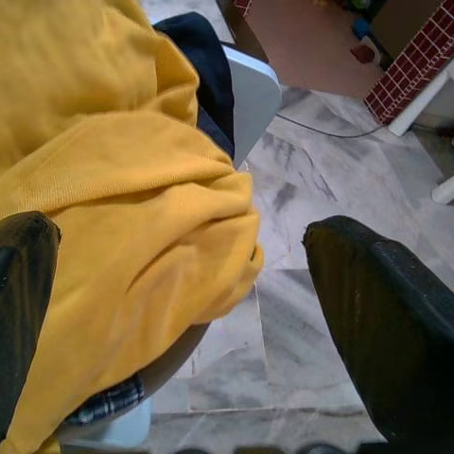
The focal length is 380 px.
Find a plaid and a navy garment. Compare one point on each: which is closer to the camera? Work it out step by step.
Plaid: pixel (126, 394), depth ~ 21.2 cm
Navy garment: pixel (191, 32), depth ~ 36.4 cm
Comparison: 21.2 < 36.4
Closer: plaid
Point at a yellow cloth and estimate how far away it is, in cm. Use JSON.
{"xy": [57, 111], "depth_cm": 19.6}
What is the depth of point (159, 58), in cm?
25.0
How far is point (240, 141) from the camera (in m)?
0.447
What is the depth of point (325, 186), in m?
1.388
